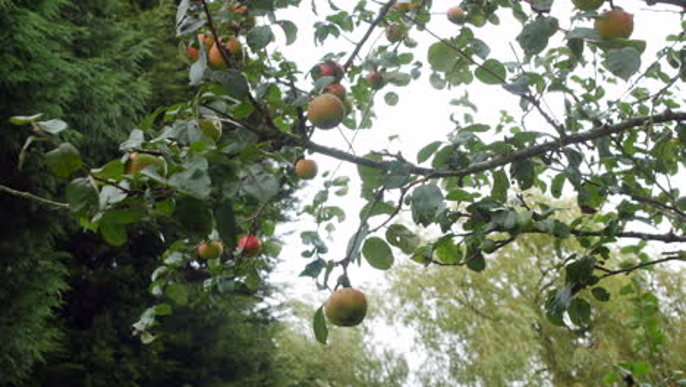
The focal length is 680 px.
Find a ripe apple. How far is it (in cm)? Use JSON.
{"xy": [614, 24], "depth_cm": 124.7}
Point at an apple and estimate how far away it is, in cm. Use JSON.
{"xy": [346, 307], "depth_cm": 122.8}
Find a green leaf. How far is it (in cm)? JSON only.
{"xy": [226, 225], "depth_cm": 96.8}
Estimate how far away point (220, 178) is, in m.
0.954
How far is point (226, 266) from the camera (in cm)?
165.7
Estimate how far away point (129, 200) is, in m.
0.929
